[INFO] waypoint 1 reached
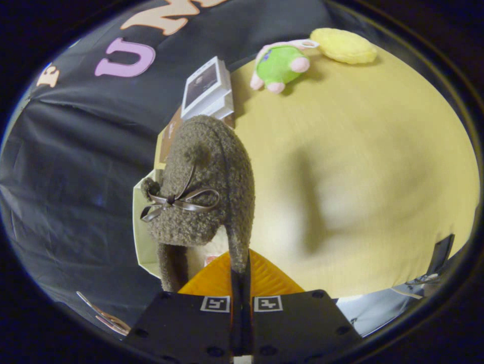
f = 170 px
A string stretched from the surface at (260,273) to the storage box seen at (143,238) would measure 44.9 centimetres.
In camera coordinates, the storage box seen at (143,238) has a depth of 40.6 centimetres.
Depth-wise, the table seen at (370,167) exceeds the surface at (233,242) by 10.0 centimetres.
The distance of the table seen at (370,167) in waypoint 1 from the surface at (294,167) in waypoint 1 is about 14.5 centimetres.
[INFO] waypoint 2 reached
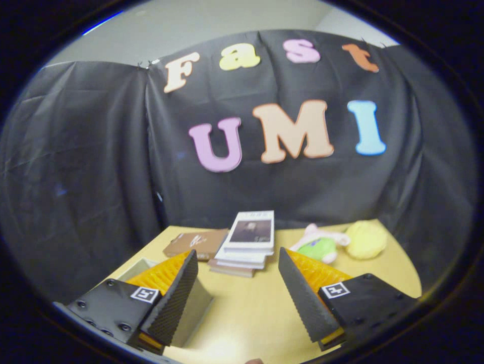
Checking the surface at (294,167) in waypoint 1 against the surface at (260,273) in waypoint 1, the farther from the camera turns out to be the surface at (294,167) in waypoint 1.
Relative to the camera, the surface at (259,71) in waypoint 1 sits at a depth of 30.3 centimetres.
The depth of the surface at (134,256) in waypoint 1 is 69.2 centimetres.
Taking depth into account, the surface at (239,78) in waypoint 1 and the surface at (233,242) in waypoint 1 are 60.5 centimetres apart.
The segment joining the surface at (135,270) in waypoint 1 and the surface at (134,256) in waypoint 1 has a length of 10.6 centimetres.
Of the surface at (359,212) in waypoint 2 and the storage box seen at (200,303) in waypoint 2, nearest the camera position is the storage box seen at (200,303) in waypoint 2.
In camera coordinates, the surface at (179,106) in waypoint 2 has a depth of 87.0 centimetres.
